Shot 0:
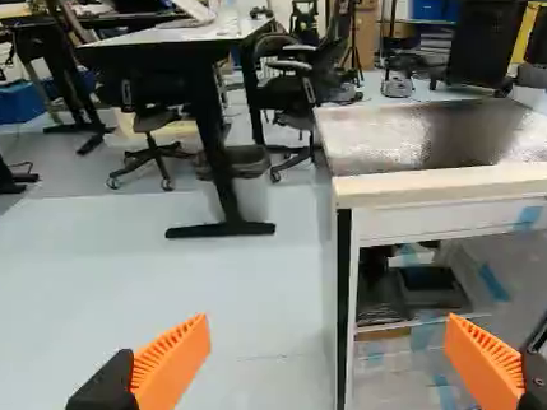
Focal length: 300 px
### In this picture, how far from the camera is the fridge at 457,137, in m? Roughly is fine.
It's 0.5 metres away.

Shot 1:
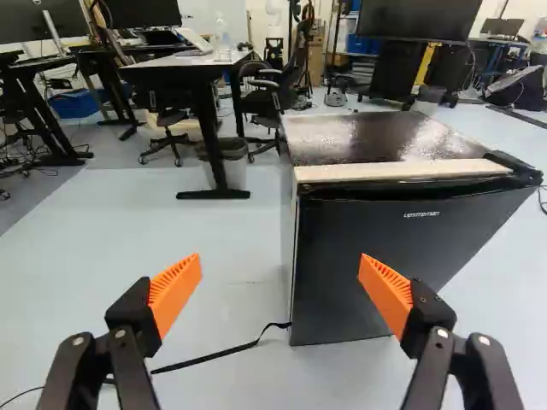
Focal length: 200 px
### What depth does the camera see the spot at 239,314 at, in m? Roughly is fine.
It's 0.9 metres away.

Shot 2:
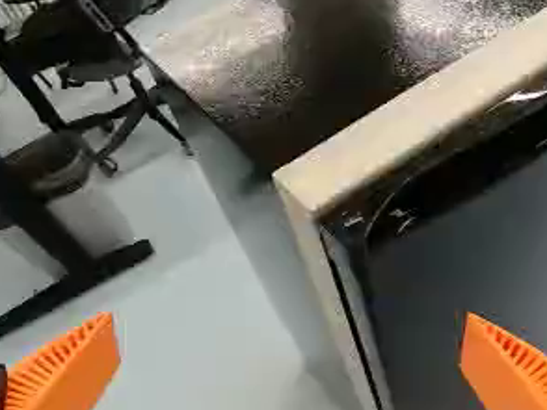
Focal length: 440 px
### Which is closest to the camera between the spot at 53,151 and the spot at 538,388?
The spot at 538,388 is nearer.

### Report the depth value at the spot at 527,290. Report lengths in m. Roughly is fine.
I'd say 0.4 metres.

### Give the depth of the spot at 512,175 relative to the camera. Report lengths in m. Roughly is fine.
I'd say 0.3 metres.

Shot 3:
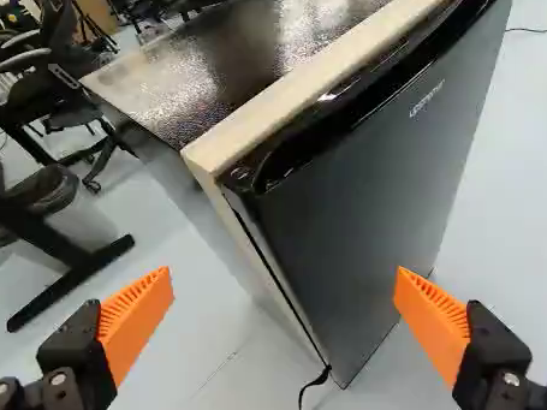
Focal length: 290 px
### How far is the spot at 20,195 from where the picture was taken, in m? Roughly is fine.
Approximately 1.1 metres.

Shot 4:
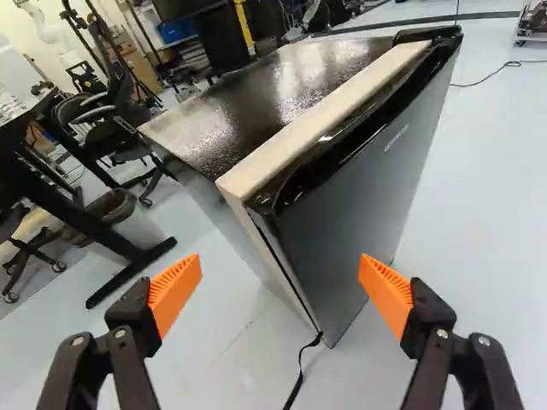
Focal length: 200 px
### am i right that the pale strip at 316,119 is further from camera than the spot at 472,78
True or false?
false

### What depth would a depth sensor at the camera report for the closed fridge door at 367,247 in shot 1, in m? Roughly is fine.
Looks like 0.4 metres.

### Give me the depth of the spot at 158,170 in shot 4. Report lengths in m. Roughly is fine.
1.7 metres or so.

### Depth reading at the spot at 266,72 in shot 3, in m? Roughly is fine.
0.3 metres, roughly.

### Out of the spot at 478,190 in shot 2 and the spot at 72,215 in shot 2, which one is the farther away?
The spot at 72,215 in shot 2 is the farther one.

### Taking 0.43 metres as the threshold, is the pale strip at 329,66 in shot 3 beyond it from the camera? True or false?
false

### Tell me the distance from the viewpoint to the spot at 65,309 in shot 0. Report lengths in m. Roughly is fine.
Maybe 1.4 metres.

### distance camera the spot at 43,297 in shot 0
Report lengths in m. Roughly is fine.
Estimated at 1.5 metres.

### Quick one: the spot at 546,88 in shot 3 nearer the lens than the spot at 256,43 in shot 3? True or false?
false

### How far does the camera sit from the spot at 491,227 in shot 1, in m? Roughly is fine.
Maybe 0.4 metres.

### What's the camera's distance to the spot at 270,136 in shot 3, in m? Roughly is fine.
Approximately 0.2 metres.

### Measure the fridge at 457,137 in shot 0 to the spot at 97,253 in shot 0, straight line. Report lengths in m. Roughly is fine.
roughly 1.7 metres

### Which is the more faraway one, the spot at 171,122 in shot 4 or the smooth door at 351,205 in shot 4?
It would be the spot at 171,122 in shot 4.

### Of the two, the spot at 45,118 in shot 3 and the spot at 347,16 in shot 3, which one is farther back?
The spot at 45,118 in shot 3 is further away.

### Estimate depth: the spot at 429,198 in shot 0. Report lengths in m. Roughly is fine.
The spot at 429,198 in shot 0 sits about 0.4 metres away.

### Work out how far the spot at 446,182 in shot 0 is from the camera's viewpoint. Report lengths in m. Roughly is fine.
The camera is 0.4 metres from the spot at 446,182 in shot 0.

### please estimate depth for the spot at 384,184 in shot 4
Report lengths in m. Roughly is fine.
That's 0.3 metres.

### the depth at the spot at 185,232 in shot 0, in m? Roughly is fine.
Roughly 1.7 metres from the viewpoint.

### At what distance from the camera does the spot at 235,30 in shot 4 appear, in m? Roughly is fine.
It's about 3.1 metres away.

